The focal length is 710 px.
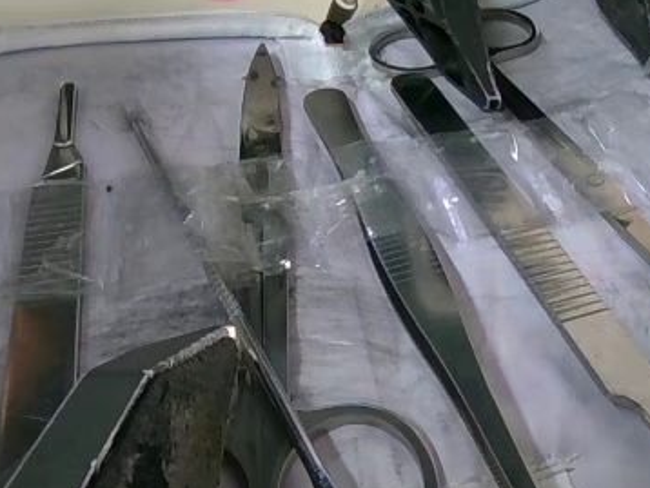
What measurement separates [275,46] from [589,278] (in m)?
0.104

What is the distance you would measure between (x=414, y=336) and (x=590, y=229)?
0.135ft

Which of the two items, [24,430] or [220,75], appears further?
[220,75]

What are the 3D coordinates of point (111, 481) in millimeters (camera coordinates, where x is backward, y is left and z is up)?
(-65, 19, -21)

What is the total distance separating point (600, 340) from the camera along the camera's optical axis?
0.351 ft

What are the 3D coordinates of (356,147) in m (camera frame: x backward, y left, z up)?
(-0.148, -0.007, 0.019)

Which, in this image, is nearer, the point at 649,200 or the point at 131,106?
the point at 649,200

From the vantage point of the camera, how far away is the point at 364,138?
0.151 meters

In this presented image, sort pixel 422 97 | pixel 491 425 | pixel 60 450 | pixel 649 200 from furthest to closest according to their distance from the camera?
1. pixel 422 97
2. pixel 649 200
3. pixel 491 425
4. pixel 60 450

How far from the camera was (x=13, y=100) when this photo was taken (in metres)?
0.176

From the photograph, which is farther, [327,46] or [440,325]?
[327,46]

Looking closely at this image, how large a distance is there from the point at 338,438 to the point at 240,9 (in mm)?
148

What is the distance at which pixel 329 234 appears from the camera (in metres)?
0.130

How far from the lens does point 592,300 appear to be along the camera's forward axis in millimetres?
113

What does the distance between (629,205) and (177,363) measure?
0.090 metres

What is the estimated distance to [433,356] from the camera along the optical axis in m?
0.109

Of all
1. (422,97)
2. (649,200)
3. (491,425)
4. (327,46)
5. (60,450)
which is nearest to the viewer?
(60,450)

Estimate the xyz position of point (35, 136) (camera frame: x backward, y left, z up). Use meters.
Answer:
(-0.164, 0.061, 0.023)

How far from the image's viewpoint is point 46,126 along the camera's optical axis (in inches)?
6.56

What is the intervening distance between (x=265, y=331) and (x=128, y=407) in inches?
1.79

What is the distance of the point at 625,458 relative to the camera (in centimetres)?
9.4

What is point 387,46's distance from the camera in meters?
0.184
